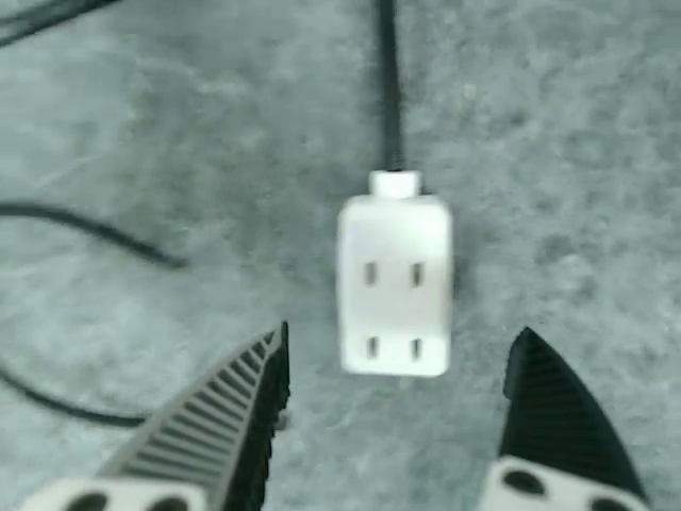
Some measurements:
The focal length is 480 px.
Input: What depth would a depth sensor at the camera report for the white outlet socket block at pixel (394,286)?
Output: Seen from the camera, the white outlet socket block at pixel (394,286) lies at a depth of 144 millimeters.
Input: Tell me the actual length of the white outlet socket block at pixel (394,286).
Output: In real life, the white outlet socket block at pixel (394,286) is about 64 millimeters long.
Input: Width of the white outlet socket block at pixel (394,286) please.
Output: To fit around the white outlet socket block at pixel (394,286), the fingers should spread 34 millimeters.
